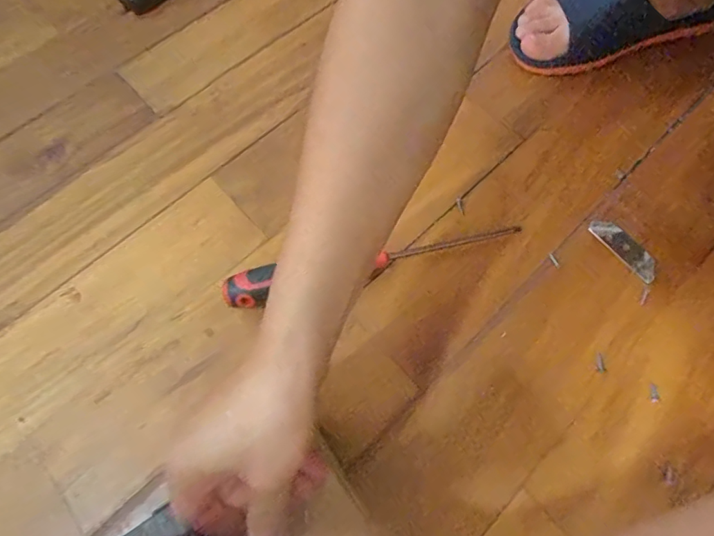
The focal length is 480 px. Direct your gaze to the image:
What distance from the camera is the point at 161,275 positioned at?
1.387 ft

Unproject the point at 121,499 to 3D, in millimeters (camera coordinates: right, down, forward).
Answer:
(-158, 157, 367)

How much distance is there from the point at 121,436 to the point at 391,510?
201 mm

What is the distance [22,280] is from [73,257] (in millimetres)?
40

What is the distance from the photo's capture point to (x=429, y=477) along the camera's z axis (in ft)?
1.117

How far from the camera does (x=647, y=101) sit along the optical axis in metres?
0.408

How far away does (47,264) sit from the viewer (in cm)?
44.1

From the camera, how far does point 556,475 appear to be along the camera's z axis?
32.8 cm

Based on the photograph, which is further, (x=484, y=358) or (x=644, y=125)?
(x=644, y=125)

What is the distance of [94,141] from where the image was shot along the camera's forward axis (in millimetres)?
485

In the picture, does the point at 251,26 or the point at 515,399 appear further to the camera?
the point at 251,26

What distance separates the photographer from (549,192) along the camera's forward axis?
1.322ft

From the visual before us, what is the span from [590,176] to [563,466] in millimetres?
241

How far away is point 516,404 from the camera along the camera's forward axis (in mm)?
348

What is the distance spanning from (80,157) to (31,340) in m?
0.173

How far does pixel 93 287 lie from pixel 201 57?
0.255 m

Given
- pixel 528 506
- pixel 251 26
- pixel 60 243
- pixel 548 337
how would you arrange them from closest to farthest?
1. pixel 528 506
2. pixel 548 337
3. pixel 60 243
4. pixel 251 26

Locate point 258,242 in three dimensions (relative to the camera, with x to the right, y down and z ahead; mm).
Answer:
(-82, -24, 422)

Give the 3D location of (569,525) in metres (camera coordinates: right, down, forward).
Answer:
(0.142, 0.170, 0.316)

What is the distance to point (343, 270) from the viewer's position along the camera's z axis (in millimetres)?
242

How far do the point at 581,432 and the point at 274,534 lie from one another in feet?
0.695

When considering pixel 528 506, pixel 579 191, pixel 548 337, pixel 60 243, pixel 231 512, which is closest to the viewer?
pixel 231 512

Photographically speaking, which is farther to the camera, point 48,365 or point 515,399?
point 48,365
